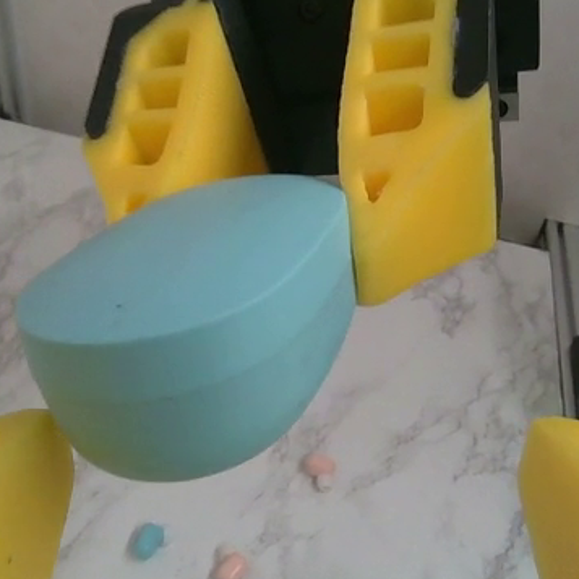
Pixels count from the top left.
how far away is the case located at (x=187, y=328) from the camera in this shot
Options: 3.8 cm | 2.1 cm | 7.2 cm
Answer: 7.2 cm
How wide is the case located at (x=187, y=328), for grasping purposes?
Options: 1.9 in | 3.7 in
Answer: 1.9 in
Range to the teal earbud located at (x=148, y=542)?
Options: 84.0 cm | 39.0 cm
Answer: 39.0 cm
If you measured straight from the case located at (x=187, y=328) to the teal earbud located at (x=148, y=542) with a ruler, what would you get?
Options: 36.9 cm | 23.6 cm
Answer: 36.9 cm
